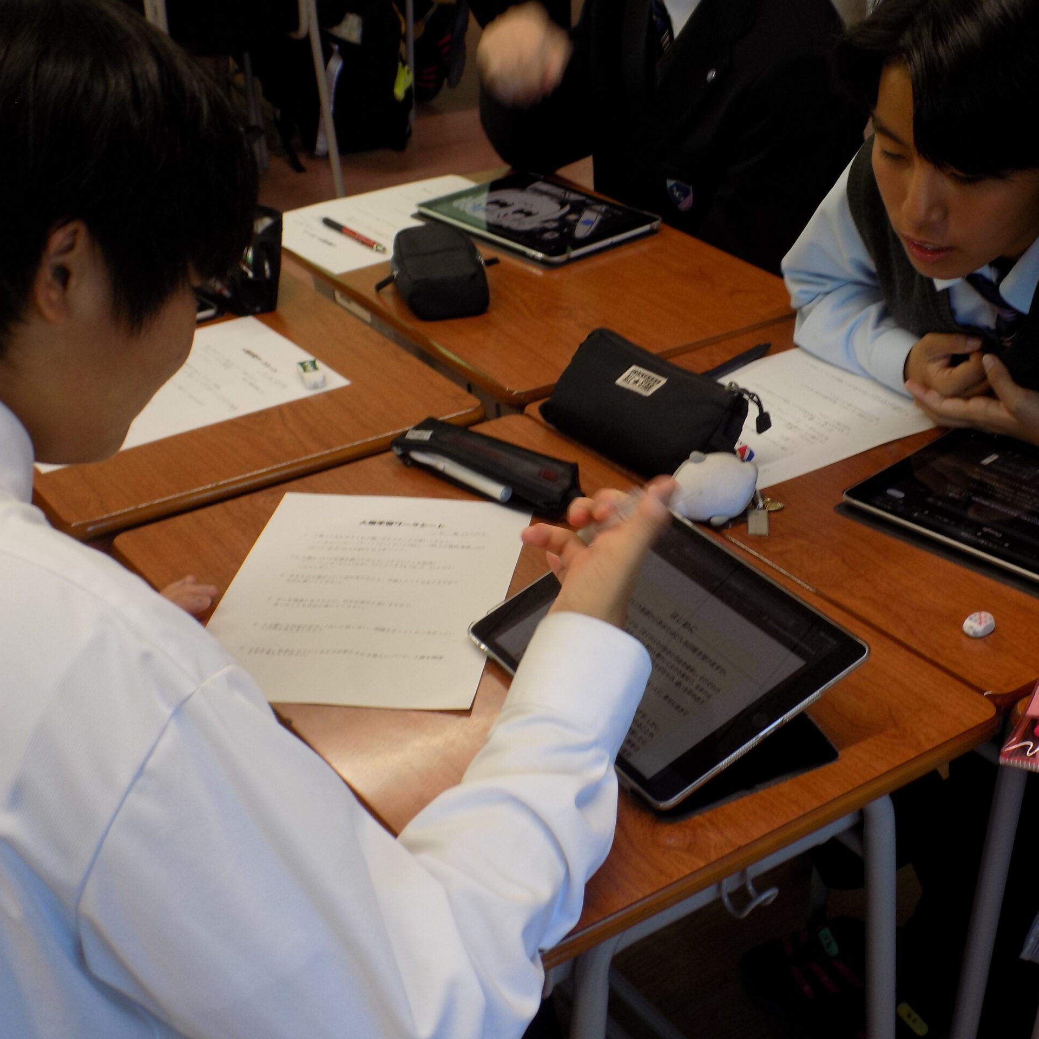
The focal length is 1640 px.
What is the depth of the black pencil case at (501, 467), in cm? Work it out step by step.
Endpoints: (399, 436), (579, 496)
Real size ≈ 16.3 cm
Size in the image = √((579 - 399)² + (496 - 436)²) = 190 px
Distance from the camera = focal length · real size / size in the image = 1640 · 16.3 / 190 = 140.7 cm
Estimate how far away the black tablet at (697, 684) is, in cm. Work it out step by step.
Endpoints: (545, 575), (740, 758)
Real size ≈ 18.6 cm
Size in the image = √((740 - 545)² + (758 - 575)²) = 267 px
Distance from the camera = focal length · real size / size in the image = 1640 · 18.6 / 267 = 114.2 cm
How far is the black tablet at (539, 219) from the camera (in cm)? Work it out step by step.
Endpoints: (418, 205), (660, 224)
Real size ≈ 29.1 cm
Size in the image = √((660 - 418)² + (224 - 205)²) = 243 px
Distance from the camera = focal length · real size / size in the image = 1640 · 29.1 / 243 = 196.4 cm
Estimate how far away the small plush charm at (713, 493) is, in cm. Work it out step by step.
Endpoints: (672, 476), (757, 476)
Real size ≈ 7.1 cm
Size in the image = 757 - 672 = 85 px
Distance from the camera = focal length · real size / size in the image = 1640 · 7.1 / 85 = 137.0 cm
